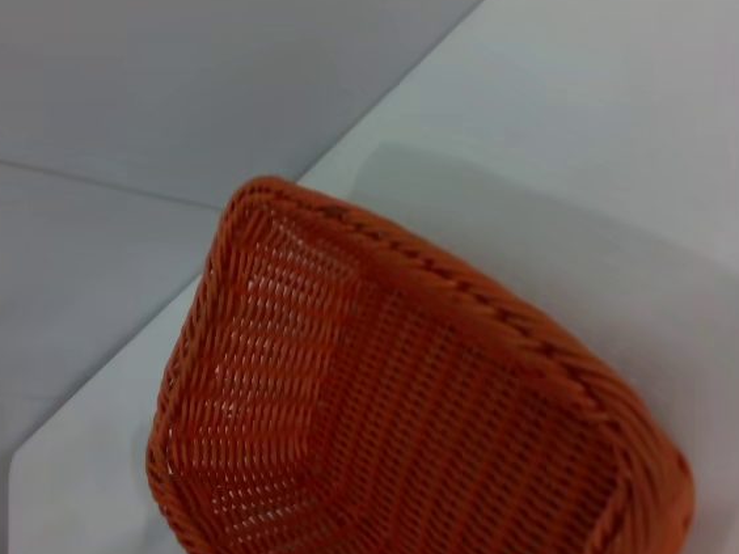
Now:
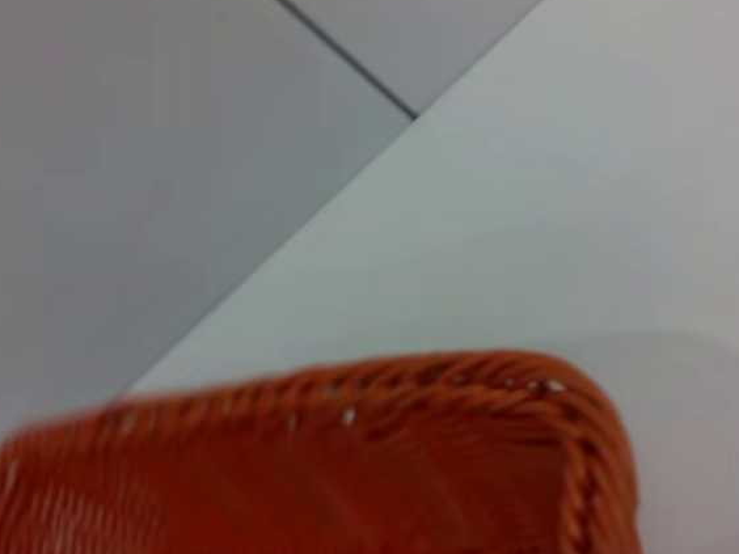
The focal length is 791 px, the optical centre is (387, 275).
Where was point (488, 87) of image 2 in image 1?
out of view
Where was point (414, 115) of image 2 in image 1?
out of view
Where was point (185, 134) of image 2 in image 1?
out of view
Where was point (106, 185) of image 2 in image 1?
out of view
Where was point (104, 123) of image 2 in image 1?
out of view
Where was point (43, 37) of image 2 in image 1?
out of view
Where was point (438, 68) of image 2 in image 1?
out of view
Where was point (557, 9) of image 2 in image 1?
out of view
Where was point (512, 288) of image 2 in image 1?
out of view
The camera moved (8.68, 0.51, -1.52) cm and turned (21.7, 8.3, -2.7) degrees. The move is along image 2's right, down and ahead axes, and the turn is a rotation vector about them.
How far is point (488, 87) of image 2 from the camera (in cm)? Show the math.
In image 1: out of view, so can't triangulate
Depth by eye ≈ 40.1 cm
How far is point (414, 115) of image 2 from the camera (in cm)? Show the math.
In image 1: out of view, so can't triangulate
Depth by eye ≈ 42.0 cm
